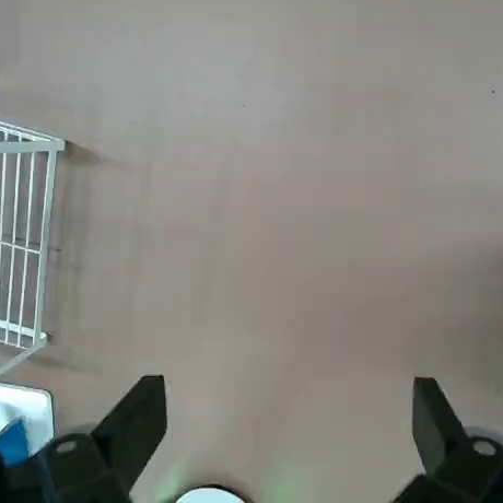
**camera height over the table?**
It's 54.5 cm up.

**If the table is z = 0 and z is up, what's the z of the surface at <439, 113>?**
Its height is 0.0 cm.

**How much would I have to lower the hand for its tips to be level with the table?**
I'd estimate 40.8 cm.

